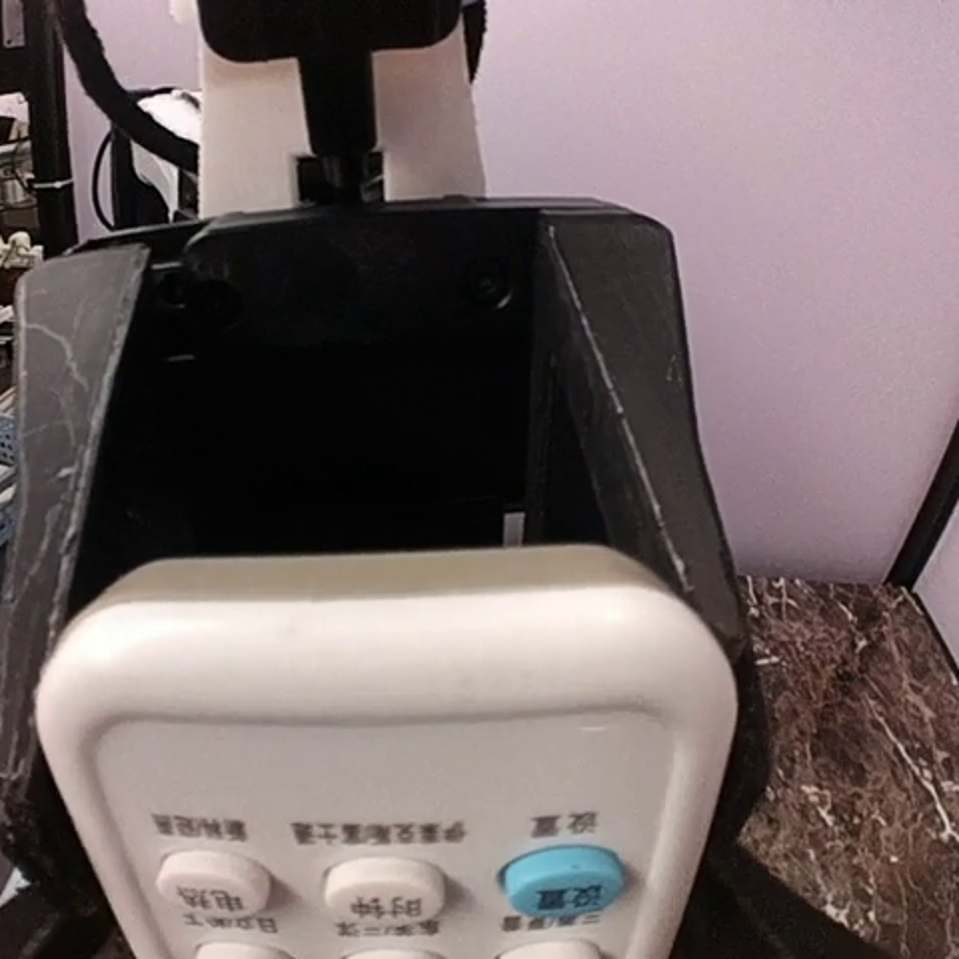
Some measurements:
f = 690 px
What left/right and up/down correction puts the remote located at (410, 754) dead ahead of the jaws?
Right by 0.001 metres / up by 0.047 metres
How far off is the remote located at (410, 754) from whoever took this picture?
0.049 metres
